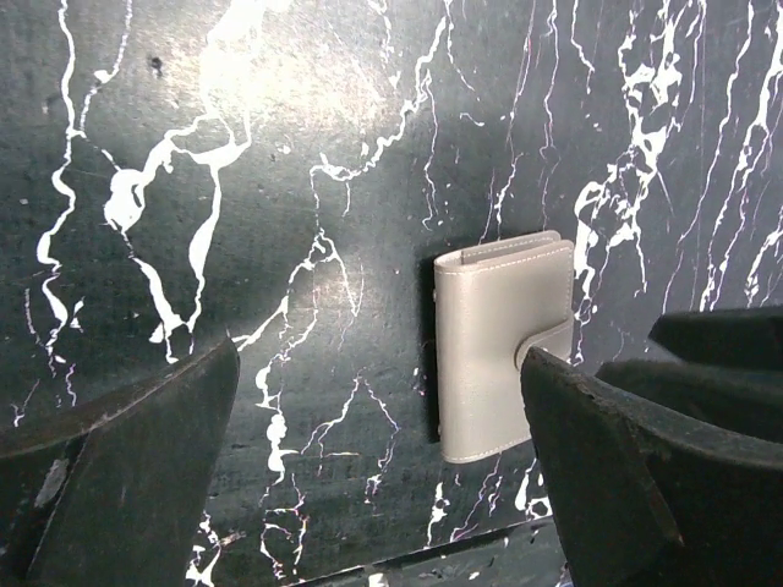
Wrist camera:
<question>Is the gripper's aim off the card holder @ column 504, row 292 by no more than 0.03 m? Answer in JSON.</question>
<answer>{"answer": false}</answer>
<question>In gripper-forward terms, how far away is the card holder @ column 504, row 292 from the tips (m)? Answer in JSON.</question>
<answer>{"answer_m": 0.059}</answer>
